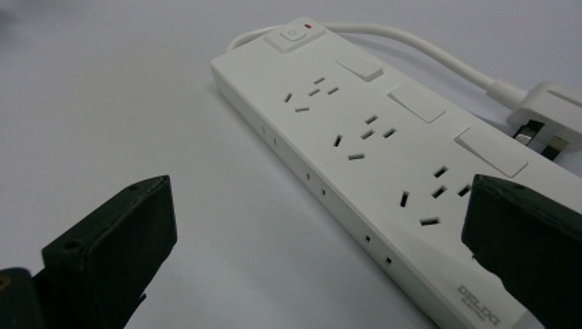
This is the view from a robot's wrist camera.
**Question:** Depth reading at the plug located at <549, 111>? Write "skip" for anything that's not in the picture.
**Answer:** The camera is separated from the plug located at <549, 111> by 14.4 cm.

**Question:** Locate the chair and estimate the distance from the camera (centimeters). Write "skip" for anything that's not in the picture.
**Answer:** skip

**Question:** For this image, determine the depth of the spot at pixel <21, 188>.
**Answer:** The distance between the lens and the spot at pixel <21, 188> is 19.1 cm.

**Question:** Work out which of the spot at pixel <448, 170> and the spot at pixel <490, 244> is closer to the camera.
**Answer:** Between the spot at pixel <490, 244> and the spot at pixel <448, 170>, the nearer to the camera turns out to be the spot at pixel <490, 244>.

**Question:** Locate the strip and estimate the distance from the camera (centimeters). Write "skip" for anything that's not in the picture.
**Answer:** <371, 144>, 15.1 cm

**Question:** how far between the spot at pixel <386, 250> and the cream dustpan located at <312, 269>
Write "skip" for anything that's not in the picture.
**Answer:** skip

